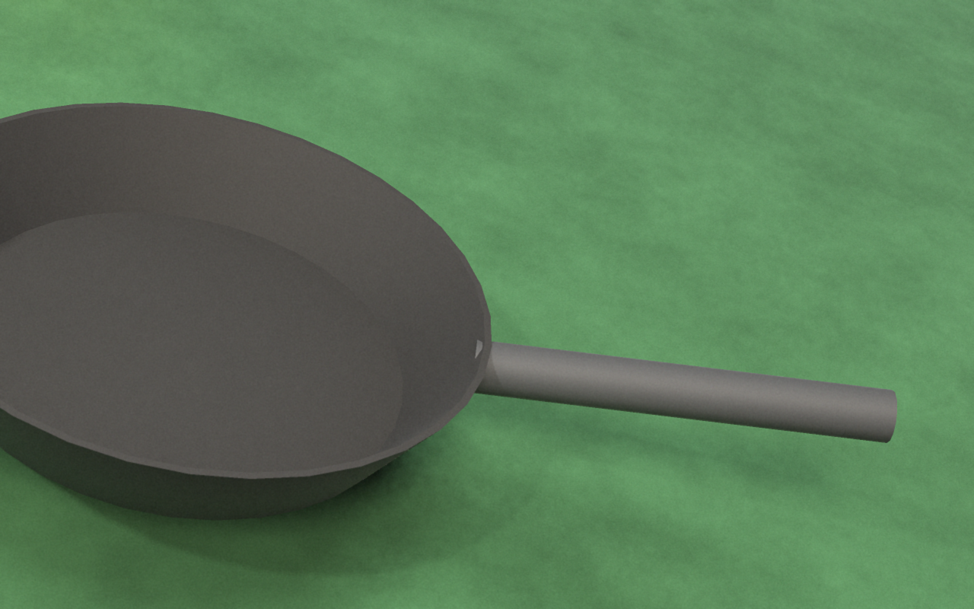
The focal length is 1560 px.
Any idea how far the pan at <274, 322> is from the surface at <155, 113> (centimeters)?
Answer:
Between the pan at <274, 322> and the surface at <155, 113>, the distance is 11.4 centimeters.
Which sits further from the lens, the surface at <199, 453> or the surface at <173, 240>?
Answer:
Of the surface at <173, 240> and the surface at <199, 453>, the one farther from the camera is the surface at <173, 240>.
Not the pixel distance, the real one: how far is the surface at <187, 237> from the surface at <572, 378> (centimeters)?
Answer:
In the real scene, the surface at <187, 237> and the surface at <572, 378> are separated by 19.4 centimeters, point to point.
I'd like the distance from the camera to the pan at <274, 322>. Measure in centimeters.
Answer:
The estimated depth of the pan at <274, 322> from the camera is 67.4 centimeters.
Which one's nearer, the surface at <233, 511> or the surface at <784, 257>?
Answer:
Checking the surface at <233, 511> against the surface at <784, 257>, the one with less depth is the surface at <233, 511>.
